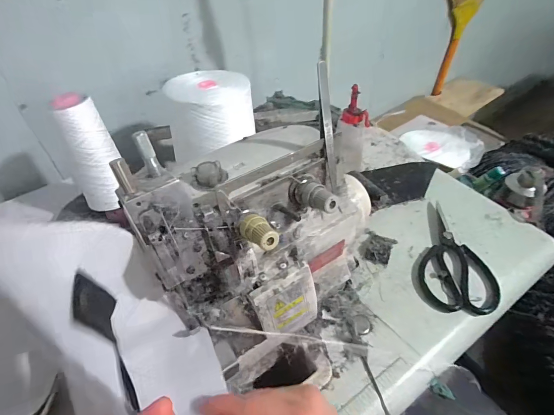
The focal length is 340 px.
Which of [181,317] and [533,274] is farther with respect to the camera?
[533,274]

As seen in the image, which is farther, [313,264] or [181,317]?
[313,264]

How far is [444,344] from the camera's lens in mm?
408

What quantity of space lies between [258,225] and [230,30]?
619mm

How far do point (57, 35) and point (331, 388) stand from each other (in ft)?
2.155

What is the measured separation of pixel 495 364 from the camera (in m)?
0.601

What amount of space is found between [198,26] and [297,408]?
672mm

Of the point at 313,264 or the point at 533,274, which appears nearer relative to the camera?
the point at 313,264

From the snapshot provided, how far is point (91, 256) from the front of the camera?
21.5cm

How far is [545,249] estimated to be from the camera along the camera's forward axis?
480 millimetres

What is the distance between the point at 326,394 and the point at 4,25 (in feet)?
2.233

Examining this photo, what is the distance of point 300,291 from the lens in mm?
365

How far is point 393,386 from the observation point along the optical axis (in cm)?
37.4

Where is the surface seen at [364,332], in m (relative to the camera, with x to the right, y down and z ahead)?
(0.107, 0.153, 0.413)

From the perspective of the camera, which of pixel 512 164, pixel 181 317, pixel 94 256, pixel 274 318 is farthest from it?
pixel 512 164

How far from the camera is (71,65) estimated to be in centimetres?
58.1

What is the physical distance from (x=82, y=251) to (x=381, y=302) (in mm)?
357

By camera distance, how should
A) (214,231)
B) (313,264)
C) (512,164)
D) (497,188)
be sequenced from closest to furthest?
(214,231)
(313,264)
(497,188)
(512,164)

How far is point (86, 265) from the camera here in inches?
8.28

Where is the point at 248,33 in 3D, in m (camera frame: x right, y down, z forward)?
(-0.063, -0.383, 0.743)

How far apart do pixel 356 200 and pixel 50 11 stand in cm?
54.9

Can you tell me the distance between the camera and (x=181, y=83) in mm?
503

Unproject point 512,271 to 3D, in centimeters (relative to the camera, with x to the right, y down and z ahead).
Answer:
(32.6, 8.9, 46.9)
